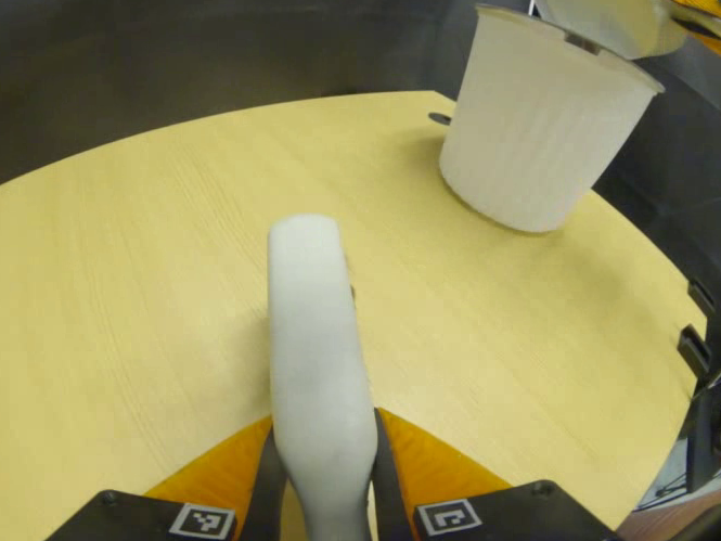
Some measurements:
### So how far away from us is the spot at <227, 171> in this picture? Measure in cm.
32.1 cm.

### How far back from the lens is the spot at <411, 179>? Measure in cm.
37.5 cm.

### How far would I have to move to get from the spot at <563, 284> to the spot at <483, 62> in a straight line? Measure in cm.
26.3 cm.

